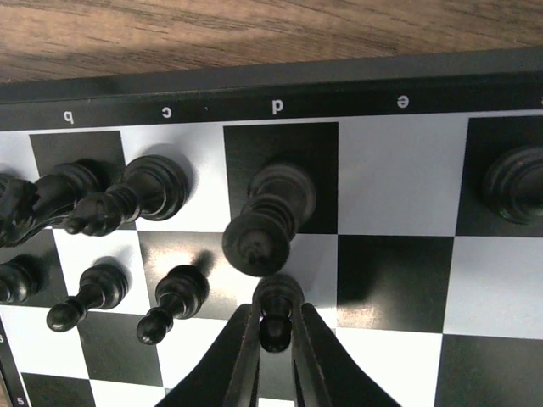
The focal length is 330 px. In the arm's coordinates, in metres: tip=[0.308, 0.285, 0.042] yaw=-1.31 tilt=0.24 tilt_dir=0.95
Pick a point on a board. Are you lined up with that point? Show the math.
Board: pixel (425, 283)
Going straight down, the gripper lands at: (275, 322)
Gap right in the picture ~ 0.043 m
Gap up in the picture ~ 0.010 m
Picture right, in the arm's axes = (cos(yaw), sin(yaw)) = (cos(-1.31), sin(-1.31)) = (0.258, -0.966)
Picture up, in the arm's axes = (-sin(yaw), cos(yaw)) = (0.966, 0.258)
Move = gap right * picture right + gap up * picture up = 0.043 * (0.258, -0.966) + 0.010 * (0.966, 0.258) = (0.021, -0.039) m
New position = tip + move = (0.308, 0.285) + (0.021, -0.039) = (0.329, 0.246) m
Length of the move = sqrt(0.021**2 + (-0.039)**2) = 0.044 m
Lined up (within 0.02 m)? 0.044 >= 0.02, so no
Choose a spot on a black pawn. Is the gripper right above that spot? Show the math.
Black pawn: pixel (181, 292)
Going straight down, the gripper lands at: (275, 322)
Gap right in the picture ~ -0.030 m
Gap up in the picture ~ 0.005 m
Picture right, in the arm's axes = (cos(yaw), sin(yaw)) = (cos(-1.31), sin(-1.31)) = (0.258, -0.966)
Picture up, in the arm's axes = (-sin(yaw), cos(yaw)) = (0.966, 0.258)
Move = gap right * picture right + gap up * picture up = -0.030 * (0.258, -0.966) + 0.005 * (0.966, 0.258) = (-0.003, 0.030) m
New position = tip + move = (0.308, 0.285) + (-0.003, 0.030) = (0.305, 0.315) m
Length of the move = sqrt((-0.003)**2 + 0.030**2) = 0.030 m
Lined up (within 0.02 m)? 0.030 >= 0.02, so no
